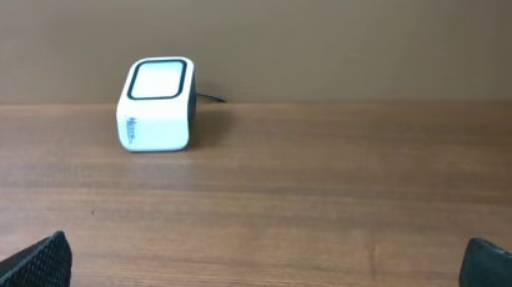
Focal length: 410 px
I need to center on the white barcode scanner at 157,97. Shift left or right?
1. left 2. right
1. left
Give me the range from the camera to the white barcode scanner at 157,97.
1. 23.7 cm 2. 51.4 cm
2. 51.4 cm
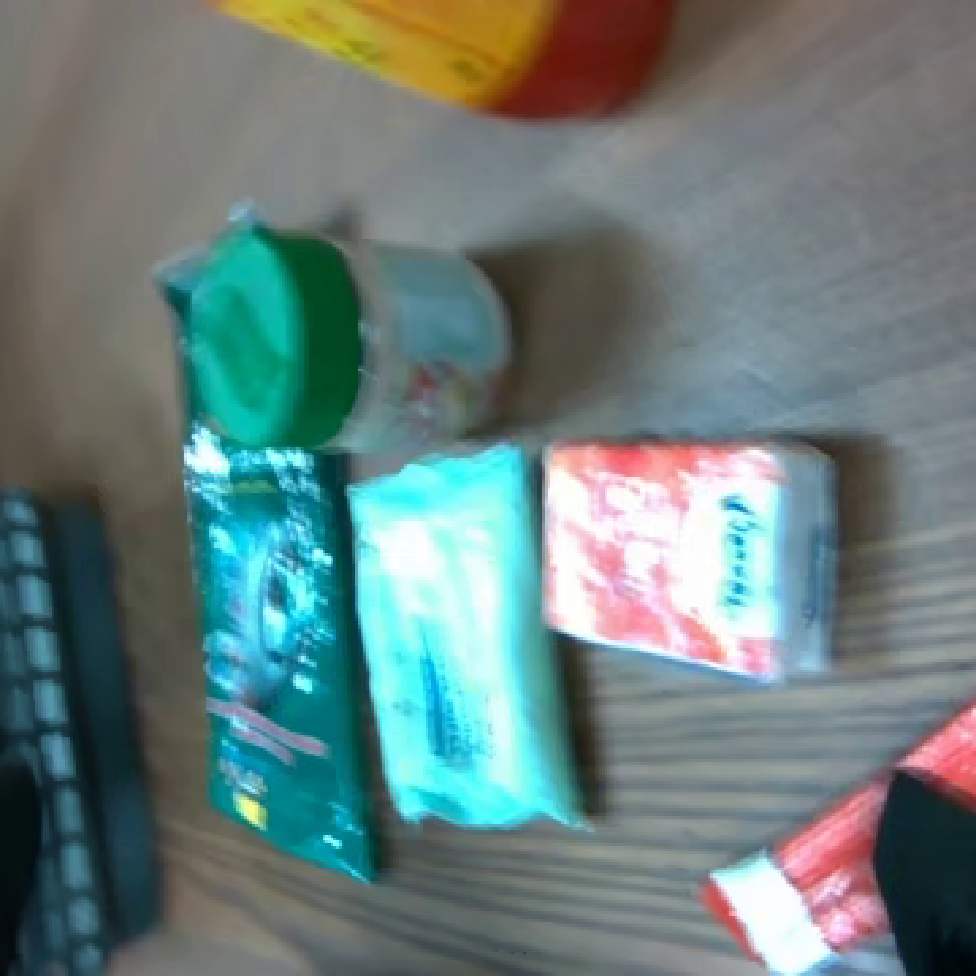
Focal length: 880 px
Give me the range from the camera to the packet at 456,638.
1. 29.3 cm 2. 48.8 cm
1. 29.3 cm
